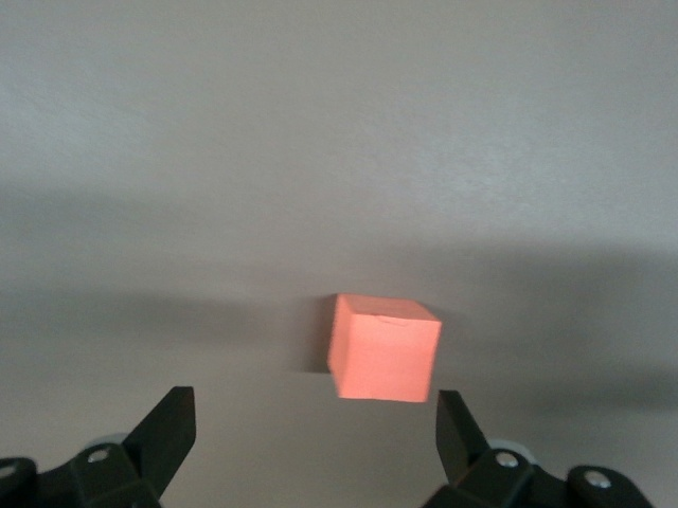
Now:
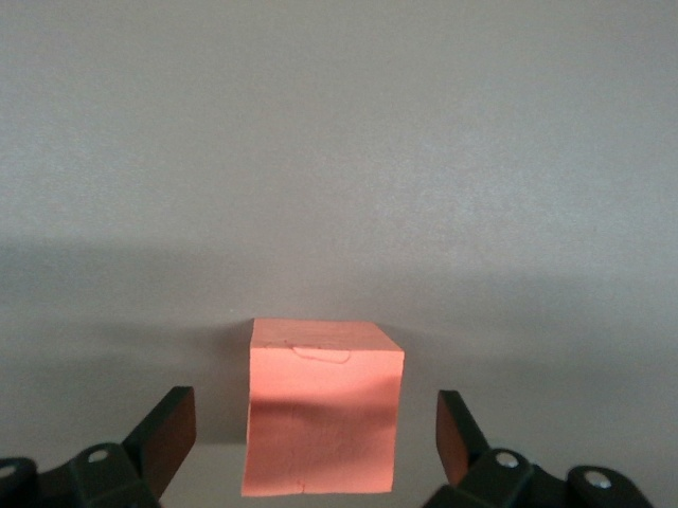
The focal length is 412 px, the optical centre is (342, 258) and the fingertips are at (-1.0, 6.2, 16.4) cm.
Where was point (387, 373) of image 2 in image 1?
[430, 335]
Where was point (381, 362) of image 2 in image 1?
[427, 328]
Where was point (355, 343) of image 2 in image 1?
[409, 314]
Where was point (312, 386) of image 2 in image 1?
[386, 338]
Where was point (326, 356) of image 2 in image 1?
[394, 321]
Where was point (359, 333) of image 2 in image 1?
[409, 308]
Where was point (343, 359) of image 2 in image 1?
[405, 324]
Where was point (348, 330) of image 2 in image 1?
[402, 305]
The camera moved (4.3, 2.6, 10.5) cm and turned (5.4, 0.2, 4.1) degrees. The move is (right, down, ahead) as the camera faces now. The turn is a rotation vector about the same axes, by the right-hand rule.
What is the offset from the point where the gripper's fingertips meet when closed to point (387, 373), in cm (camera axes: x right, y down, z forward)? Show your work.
In image 1: (430, 335)
Lens distortion: small
With the camera's turn undone = (430, 335) rotated by (-5.4, -0.2, -4.1) degrees = (437, 369)
Disparity in x = 437 - 387 = 50 px
Pixels from centre = 437 - 342 = 95 px
Depth = (focal length * move right - pixels from centre * move ahead) / disparity = (412 * 4.3 - 95 * 10.5) / 50 = (1771.6 - 997.5) / 50 = 774.1 / 50 = 15.5 cm
Right of the camera = (x - centre x) * depth / focal length = (387 - 342) * 15.5 / 412 = 1.7 cm
Down from the camera = (y - centre y) * depth / focal length = (373 - 258) * 15.5 / 412 = 4.3 cm
From the fingertips = (right, down, depth) - fingertips = (1.7, 4.3, 15.5) - (-1.0, 6.2, 16.4) = (2.7, -1.9, -0.9) cm
Would closing now pinch that exact spot? no
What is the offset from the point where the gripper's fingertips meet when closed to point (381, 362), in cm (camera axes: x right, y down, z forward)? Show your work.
In image 1: (427, 328)
Lens distortion: small
With the camera's turn undone = (427, 328) rotated by (-5.4, -0.2, -4.1) degrees = (433, 362)
Disparity in x = 433 - 381 = 52 px
Pixels from centre = 433 - 342 = 91 px
Depth = (focal length * move right - pixels from centre * move ahead) / disparity = (412 * 4.3 - 91 * 10.5) / 52 = (1771.6 - 955.5) / 52 = 816.1 / 52 = 15.7 cm
Right of the camera = (x - centre x) * depth / focal length = (381 - 342) * 15.7 / 412 = 1.5 cm
Down from the camera = (y - centre y) * depth / focal length = (362 - 258) * 15.7 / 412 = 4.0 cm
From the fingertips = (right, down, depth) - fingertips = (1.5, 4.0, 15.7) - (-1.0, 6.2, 16.4) = (2.5, -2.2, -0.7) cm
Would closing now pinch that exact spot? no
